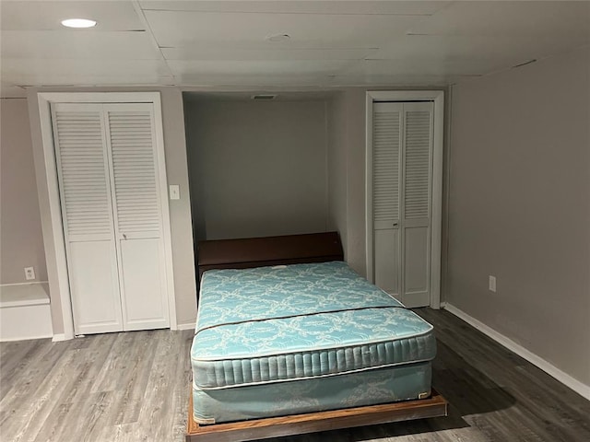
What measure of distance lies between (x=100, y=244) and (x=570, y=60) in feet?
11.6

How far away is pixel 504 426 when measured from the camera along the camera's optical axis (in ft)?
7.68

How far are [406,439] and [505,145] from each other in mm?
2110

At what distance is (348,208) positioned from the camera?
3.86 m

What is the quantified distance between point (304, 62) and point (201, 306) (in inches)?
66.7

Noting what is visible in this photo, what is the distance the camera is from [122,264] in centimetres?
369

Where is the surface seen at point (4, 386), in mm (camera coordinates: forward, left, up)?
(2963, 1931, -1098)

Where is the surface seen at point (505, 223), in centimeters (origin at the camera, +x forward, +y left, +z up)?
(324, -153, -2)

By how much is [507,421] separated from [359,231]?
190 centimetres

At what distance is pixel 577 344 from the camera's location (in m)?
2.65

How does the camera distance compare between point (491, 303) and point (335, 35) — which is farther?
point (491, 303)

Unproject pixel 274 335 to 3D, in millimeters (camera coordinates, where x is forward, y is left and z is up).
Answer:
(2371, 110, -610)

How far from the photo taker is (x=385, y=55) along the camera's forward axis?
103 inches

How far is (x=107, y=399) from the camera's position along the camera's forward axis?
276cm

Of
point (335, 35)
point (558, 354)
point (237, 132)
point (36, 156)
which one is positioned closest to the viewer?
point (335, 35)

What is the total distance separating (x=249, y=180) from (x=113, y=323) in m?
1.75

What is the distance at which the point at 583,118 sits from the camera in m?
2.52

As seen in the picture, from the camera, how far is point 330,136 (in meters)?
4.25

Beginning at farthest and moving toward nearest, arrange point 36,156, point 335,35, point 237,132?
point 237,132
point 36,156
point 335,35

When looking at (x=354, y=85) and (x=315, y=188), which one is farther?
(x=315, y=188)

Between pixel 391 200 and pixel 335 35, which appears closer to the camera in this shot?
pixel 335 35

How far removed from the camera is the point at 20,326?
368 cm

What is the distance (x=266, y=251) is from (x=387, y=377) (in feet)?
6.24
